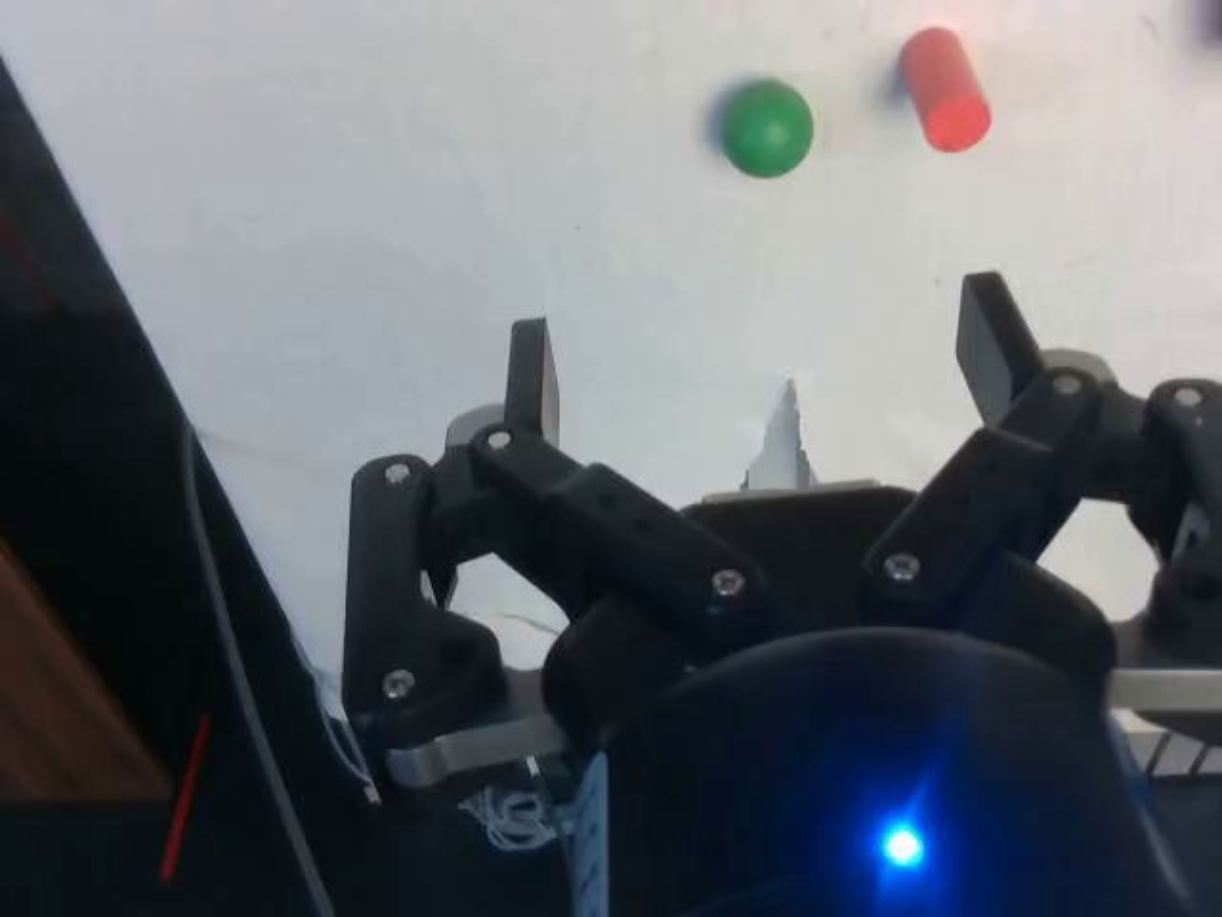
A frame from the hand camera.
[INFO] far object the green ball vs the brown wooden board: The brown wooden board.
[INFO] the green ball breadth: 41 millimeters.
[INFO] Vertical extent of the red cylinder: 61 millimeters.
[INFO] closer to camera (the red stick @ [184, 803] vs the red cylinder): The red cylinder.
